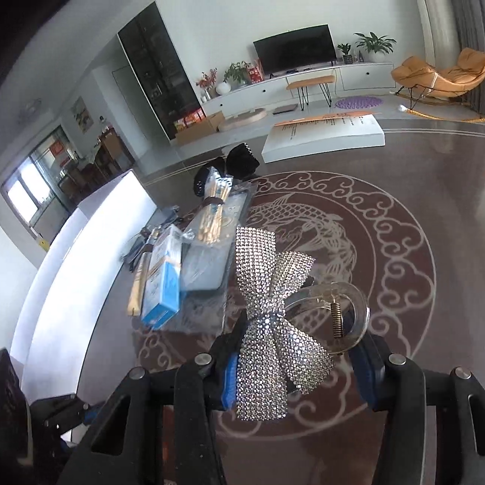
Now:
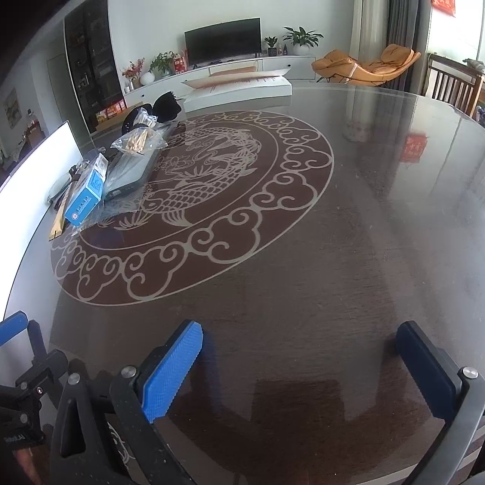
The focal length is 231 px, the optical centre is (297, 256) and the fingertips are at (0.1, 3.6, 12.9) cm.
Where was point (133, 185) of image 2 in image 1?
[213, 291]
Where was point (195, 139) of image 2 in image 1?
[279, 224]
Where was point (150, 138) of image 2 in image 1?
[225, 224]
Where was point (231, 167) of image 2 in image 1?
[322, 294]
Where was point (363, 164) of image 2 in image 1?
[468, 299]
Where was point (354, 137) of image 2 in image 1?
[459, 242]
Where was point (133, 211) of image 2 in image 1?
[217, 329]
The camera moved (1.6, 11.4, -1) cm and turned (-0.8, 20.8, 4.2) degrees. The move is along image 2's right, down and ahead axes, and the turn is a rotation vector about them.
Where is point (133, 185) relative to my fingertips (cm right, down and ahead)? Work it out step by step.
Match in image 1: (213, 291)
Lens distortion: too large to triangulate
Depth: about 18.4 cm
Right of the camera: about -16.8 cm
Down from the camera: about -7.3 cm
Offset = (right, down, depth) - fingertips = (-16.8, -7.3, 18.4) - (0.1, 3.6, 12.9) = (-16.9, -10.9, 5.5) cm
Between the fingers? no
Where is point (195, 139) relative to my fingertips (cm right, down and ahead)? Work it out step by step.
Match in image 1: (279, 224)
Lens distortion: too large to triangulate
Depth: about 24.6 cm
Right of the camera: about -13.1 cm
Down from the camera: about -14.9 cm
Offset = (right, down, depth) - fingertips = (-13.1, -14.9, 24.6) - (0.1, 3.6, 12.9) = (-13.2, -18.5, 11.7) cm
Between the fingers? no
